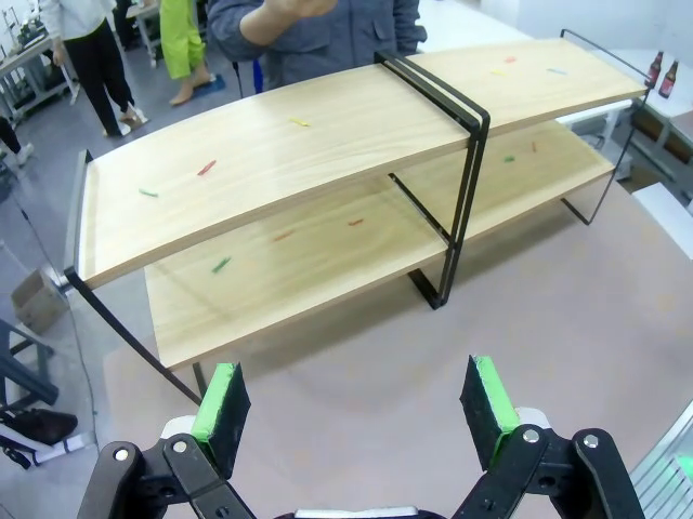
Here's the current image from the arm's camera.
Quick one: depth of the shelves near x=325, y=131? approximately 15.0 inches
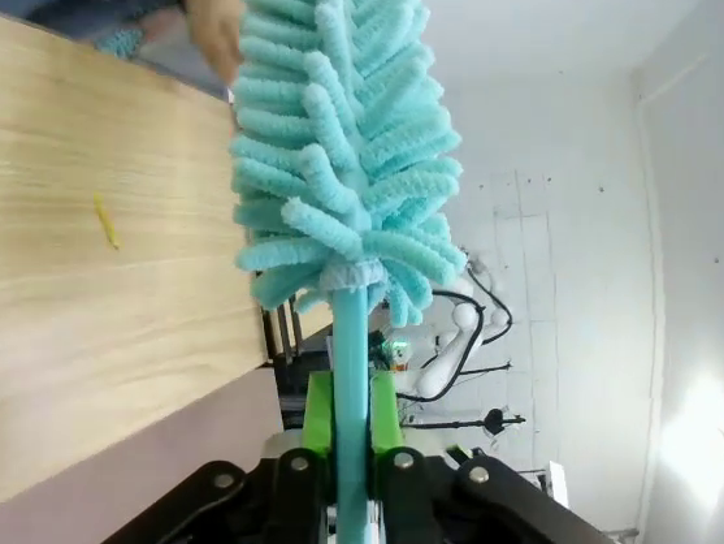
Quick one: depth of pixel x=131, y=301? approximately 8.6 inches
